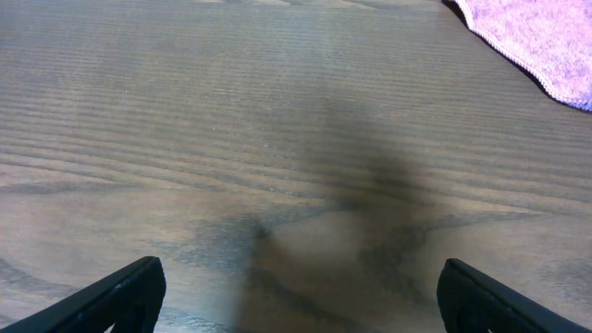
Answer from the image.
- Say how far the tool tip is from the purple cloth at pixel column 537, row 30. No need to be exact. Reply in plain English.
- Straight-line range from the fingertips to the purple cloth at pixel column 537, row 30: 29 centimetres.
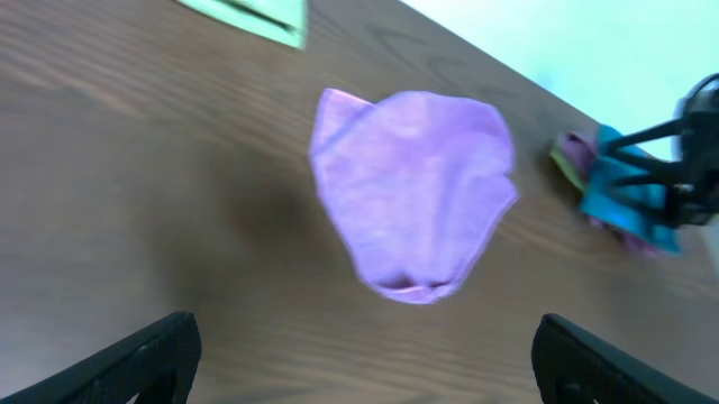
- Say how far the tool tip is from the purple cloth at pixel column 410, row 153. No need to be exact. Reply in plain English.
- Straight-line range from the fingertips to the purple cloth at pixel column 410, row 153: 33 centimetres.
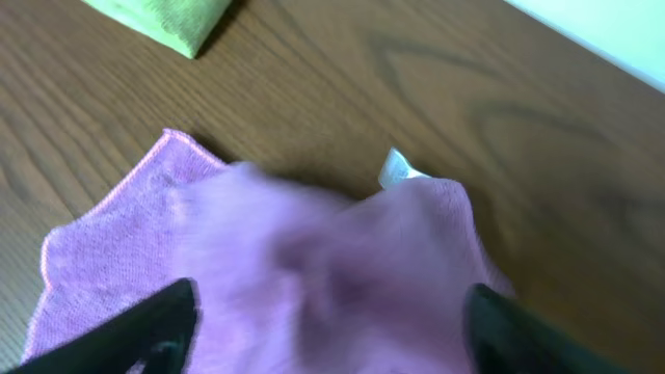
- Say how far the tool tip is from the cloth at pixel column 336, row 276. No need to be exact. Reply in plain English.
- Straight-line range from the fingertips to the cloth at pixel column 336, row 276: 8 centimetres.
